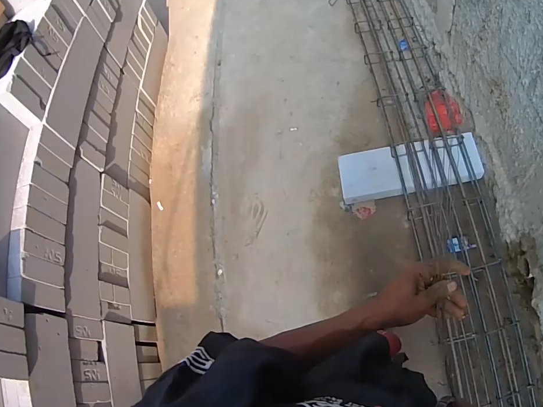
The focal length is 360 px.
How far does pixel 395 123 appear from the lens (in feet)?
4.840

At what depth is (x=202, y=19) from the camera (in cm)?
223.1

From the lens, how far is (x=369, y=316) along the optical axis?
40.0 cm

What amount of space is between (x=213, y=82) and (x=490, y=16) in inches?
60.19

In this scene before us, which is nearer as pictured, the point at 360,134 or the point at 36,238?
the point at 36,238

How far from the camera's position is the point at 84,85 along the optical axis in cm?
130.5

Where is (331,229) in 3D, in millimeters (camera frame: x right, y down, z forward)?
(248, 112, 1497)

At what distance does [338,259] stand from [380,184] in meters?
0.354

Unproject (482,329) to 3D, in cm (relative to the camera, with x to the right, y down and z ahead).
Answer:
(71.7, 47.2, 106.2)

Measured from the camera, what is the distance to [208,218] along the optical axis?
1.682 meters

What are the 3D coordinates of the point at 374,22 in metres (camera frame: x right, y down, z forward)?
(0.529, -0.996, 1.736)

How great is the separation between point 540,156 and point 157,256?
1.649 metres

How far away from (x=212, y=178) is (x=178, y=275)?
0.494 m

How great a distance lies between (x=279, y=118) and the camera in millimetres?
1773

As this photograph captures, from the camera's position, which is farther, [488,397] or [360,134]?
[360,134]

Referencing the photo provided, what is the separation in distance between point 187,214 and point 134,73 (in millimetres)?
842

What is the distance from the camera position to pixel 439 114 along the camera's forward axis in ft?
4.694

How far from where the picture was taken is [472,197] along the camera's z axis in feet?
4.125

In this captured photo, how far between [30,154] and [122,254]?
60.6 centimetres

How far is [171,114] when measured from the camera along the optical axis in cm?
197.4
